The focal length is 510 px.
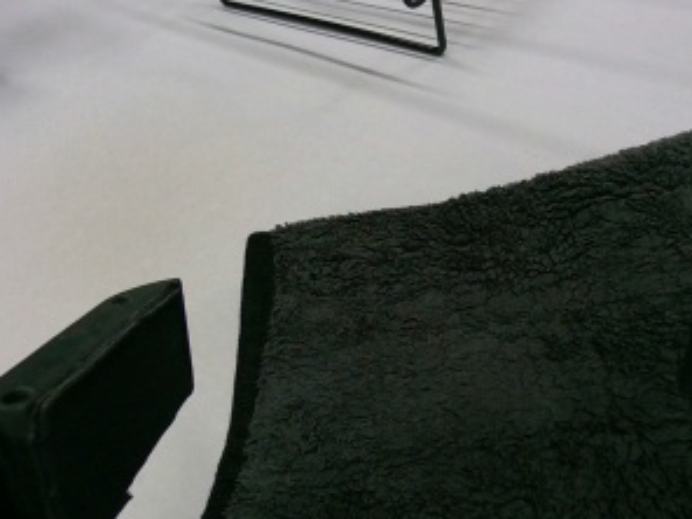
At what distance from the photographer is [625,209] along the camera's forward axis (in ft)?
0.490

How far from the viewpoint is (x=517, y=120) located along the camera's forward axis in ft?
0.710

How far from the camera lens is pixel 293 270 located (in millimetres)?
172

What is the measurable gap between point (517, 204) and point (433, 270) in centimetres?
3.6

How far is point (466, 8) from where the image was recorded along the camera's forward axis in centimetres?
28.7

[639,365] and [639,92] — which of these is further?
[639,92]

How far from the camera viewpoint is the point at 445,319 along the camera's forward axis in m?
0.144

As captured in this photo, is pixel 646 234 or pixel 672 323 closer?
pixel 672 323

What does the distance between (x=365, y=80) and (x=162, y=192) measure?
117 mm

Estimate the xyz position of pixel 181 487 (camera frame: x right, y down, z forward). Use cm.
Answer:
(-4.8, 6.7, 15.3)

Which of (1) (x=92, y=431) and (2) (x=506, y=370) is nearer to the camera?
(1) (x=92, y=431)

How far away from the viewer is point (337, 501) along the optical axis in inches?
4.10

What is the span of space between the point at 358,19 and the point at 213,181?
0.145m

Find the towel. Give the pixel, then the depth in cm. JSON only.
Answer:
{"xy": [545, 330], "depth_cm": 13.4}

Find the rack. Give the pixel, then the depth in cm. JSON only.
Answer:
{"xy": [440, 26], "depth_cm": 24.9}

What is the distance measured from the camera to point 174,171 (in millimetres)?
260

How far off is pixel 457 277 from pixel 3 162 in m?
0.288

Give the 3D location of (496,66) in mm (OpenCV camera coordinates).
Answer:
(75, -95, 245)

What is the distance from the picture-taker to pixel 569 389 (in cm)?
12.1
